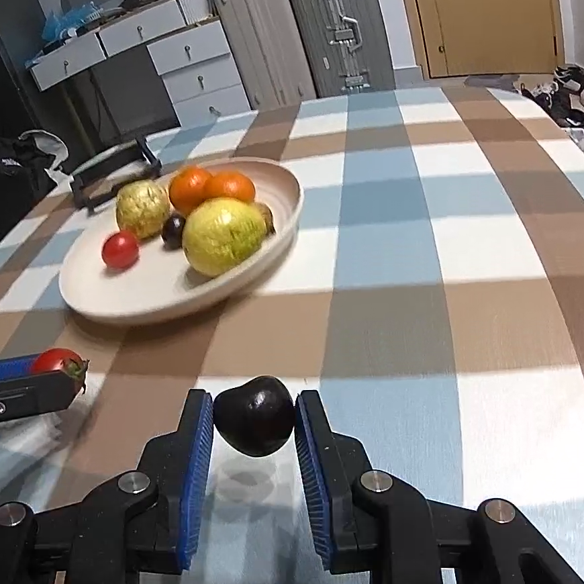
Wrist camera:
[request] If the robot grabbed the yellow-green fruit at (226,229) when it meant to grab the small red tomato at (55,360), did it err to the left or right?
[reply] right
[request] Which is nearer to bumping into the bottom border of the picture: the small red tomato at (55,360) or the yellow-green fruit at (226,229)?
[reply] the small red tomato
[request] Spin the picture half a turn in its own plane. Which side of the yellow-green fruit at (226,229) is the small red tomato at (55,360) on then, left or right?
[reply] right
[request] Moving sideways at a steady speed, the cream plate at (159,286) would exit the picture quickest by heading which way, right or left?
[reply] left
